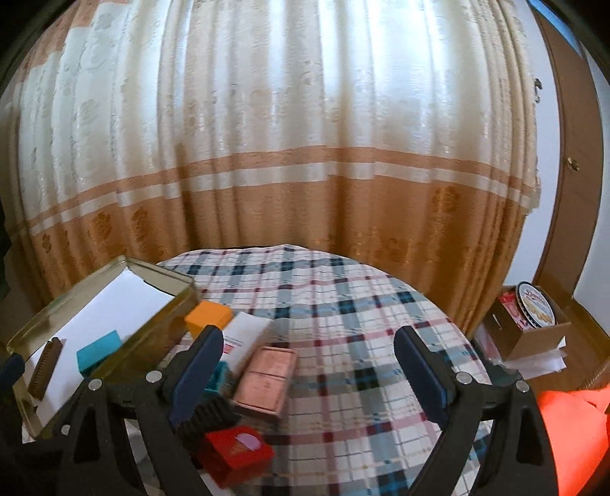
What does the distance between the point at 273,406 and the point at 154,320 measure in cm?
14.5

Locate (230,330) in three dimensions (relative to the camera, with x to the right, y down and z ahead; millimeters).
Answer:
(-79, 70, 224)

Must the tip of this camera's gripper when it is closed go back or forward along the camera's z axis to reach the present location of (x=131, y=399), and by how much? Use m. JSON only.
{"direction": "back", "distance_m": 0.077}

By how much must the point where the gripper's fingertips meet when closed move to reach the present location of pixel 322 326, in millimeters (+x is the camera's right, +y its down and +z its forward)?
(16, 37, 135)

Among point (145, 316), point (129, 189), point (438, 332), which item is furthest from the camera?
point (129, 189)

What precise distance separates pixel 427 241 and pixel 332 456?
0.597 metres

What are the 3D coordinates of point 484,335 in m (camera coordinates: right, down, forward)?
(0.667, 0.272, 0.667)

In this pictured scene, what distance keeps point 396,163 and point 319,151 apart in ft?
0.704

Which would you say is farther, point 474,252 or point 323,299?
point 474,252

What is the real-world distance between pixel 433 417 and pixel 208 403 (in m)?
0.146

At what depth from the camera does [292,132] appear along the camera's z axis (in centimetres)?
38.3

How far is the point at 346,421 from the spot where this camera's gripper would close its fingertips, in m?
0.102

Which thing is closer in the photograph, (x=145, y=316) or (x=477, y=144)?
(x=145, y=316)

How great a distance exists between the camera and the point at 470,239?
495 mm

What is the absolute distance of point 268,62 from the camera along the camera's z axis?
1.057 ft

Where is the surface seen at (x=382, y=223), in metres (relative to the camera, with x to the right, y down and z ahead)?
(0.187, -0.098, 0.562)

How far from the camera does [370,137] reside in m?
0.398

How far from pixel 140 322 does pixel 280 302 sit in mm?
198

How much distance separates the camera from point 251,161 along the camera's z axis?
0.407 meters

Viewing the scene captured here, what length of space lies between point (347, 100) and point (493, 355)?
2.894 ft

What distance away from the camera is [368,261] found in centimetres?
54.6

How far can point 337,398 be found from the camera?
180mm

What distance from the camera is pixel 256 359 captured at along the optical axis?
8.00 inches

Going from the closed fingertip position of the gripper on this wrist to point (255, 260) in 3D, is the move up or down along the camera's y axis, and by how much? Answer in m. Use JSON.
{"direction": "up", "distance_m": 0.041}

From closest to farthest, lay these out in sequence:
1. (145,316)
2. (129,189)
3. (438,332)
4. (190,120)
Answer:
1. (438,332)
2. (145,316)
3. (190,120)
4. (129,189)

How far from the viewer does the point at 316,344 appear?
0.791 feet

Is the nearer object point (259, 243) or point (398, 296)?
point (398, 296)
